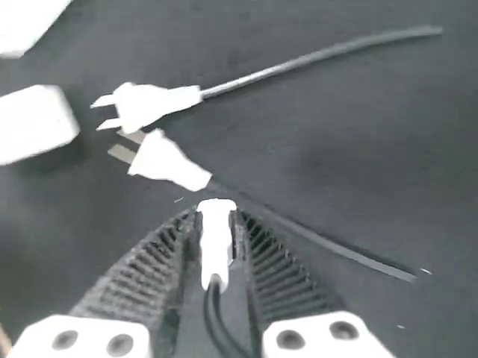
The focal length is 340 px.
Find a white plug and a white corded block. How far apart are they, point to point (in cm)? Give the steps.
White plug: pixel (142, 104), depth: about 17.7 cm
White corded block: pixel (39, 123), depth: about 17.0 cm
Gap across the image: about 5.1 cm
Depth gap = 17.7 - 17.0 = 0.7 cm
Straight-line distance = sqrt(gap across the image^2 + depth gap^2) = sqrt(5.1^2 + 0.7^2) = 5.1 cm
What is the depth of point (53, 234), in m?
0.204
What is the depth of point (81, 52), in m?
0.182
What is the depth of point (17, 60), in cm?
18.4
